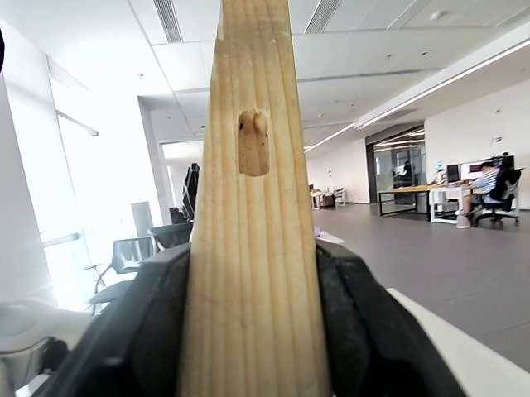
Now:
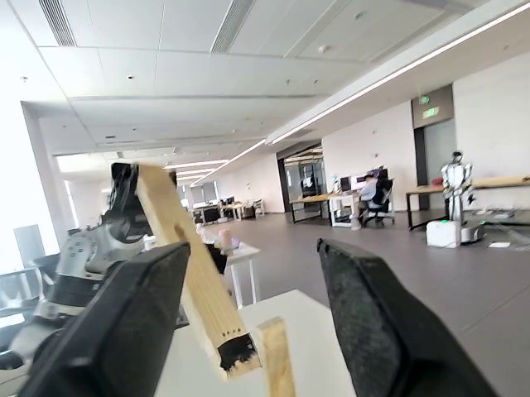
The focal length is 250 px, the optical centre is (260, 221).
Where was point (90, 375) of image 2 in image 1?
on the gripper
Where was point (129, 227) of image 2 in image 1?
moved
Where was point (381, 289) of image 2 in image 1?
on the gripper
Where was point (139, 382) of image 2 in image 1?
on the gripper
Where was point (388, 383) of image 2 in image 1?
on the gripper
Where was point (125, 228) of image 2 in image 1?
moved
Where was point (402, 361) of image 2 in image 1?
on the gripper
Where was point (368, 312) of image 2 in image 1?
on the gripper
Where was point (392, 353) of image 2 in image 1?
on the gripper
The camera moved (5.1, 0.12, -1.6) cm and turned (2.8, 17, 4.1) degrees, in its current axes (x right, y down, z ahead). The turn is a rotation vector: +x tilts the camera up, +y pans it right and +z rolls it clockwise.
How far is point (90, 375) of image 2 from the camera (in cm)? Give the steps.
Match in image 1: it moves with the camera, so can't triangulate
Depth by eye ≈ 4.6 cm
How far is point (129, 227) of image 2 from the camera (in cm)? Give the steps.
Match in image 1: it moved, so can't triangulate
Depth by eye ≈ 27.9 cm
